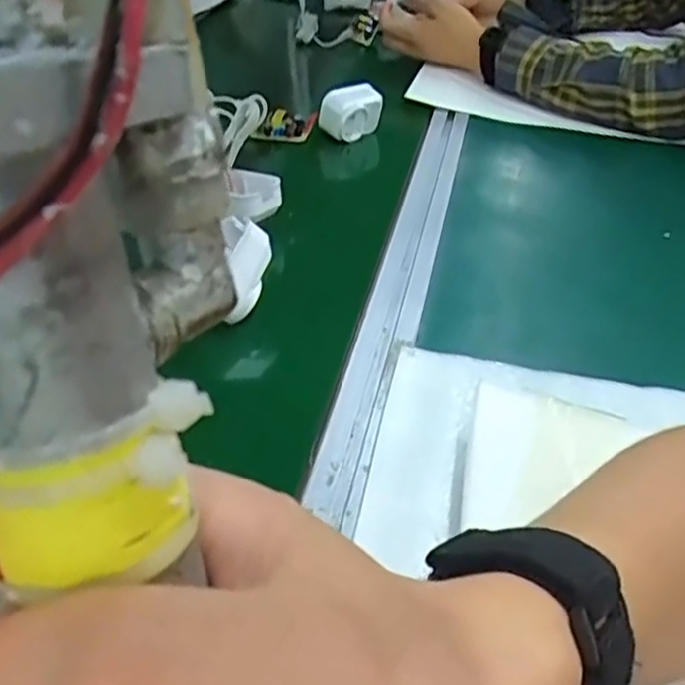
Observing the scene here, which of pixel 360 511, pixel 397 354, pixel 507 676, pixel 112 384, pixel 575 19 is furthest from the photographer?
pixel 575 19

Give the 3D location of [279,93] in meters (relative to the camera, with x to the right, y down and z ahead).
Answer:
(-0.152, -0.600, 1.718)

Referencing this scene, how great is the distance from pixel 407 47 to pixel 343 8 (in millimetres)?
354

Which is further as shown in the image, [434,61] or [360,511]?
[434,61]

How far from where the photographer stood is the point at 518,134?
0.814 meters

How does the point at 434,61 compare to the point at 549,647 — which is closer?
the point at 549,647

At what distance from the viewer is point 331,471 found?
395 mm

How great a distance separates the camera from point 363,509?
0.377 meters

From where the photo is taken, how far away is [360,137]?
782 millimetres

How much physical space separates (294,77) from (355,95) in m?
0.941

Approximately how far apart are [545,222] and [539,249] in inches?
1.98

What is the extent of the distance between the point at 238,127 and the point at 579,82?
1.284 ft

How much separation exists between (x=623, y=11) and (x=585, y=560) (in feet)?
3.907

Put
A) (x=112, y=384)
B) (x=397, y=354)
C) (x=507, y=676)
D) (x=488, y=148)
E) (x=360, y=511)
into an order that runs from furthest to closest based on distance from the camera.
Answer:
1. (x=488, y=148)
2. (x=397, y=354)
3. (x=360, y=511)
4. (x=507, y=676)
5. (x=112, y=384)

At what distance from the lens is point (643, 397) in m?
0.430

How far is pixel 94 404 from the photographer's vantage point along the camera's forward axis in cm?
8.2

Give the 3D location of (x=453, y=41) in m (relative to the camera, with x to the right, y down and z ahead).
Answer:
(0.142, -0.387, 0.914)

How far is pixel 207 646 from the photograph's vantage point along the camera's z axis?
84mm

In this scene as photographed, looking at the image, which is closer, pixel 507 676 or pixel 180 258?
pixel 180 258

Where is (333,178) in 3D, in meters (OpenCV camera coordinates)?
(-0.011, -0.186, 0.807)

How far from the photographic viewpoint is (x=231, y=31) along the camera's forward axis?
1613 millimetres

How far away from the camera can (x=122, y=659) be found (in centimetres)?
7.8
